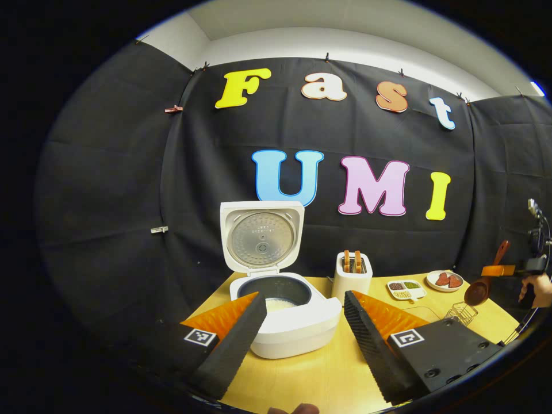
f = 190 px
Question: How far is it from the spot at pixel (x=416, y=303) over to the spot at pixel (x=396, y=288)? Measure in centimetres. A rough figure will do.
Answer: Around 13 cm

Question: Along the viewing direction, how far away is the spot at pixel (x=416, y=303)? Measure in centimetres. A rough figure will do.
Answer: Around 44 cm

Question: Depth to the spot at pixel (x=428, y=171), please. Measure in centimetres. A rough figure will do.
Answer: Around 69 cm

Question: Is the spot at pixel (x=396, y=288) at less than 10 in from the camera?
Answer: No

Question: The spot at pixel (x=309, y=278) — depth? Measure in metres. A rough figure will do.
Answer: Around 0.83 m

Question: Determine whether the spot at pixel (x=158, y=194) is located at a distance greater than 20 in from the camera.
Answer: Yes

